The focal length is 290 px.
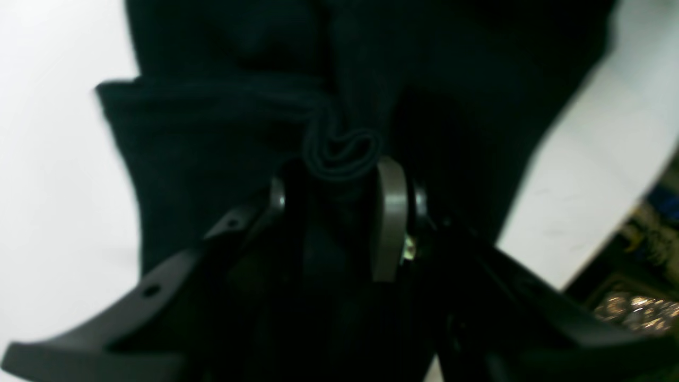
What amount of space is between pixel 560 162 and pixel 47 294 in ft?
1.367

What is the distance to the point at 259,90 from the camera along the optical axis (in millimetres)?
118

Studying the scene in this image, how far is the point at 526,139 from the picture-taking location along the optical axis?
11.8 centimetres

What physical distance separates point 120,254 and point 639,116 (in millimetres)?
318

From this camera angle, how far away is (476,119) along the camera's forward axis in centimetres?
11.5

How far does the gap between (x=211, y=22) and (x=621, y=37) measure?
16.2cm

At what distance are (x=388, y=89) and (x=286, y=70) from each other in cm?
4.3

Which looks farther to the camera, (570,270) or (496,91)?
(570,270)

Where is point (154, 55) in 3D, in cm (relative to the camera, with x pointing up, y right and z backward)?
(6.0, -8.3, -12.4)

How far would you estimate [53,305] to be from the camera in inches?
10.65

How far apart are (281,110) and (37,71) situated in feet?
0.547

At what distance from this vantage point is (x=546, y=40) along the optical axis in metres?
0.104

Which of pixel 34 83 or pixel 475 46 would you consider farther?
pixel 34 83

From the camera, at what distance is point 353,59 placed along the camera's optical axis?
109mm

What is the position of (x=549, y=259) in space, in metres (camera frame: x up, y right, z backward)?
(-0.035, 0.109, -0.153)

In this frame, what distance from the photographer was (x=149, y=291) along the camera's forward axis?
6.1cm

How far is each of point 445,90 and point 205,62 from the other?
0.101 metres

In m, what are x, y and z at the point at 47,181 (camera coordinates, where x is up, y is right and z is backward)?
(0.009, -0.212, -0.201)

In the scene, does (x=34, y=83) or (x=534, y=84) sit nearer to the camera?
(x=534, y=84)

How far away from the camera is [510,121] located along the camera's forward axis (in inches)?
4.50

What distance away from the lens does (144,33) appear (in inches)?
4.82
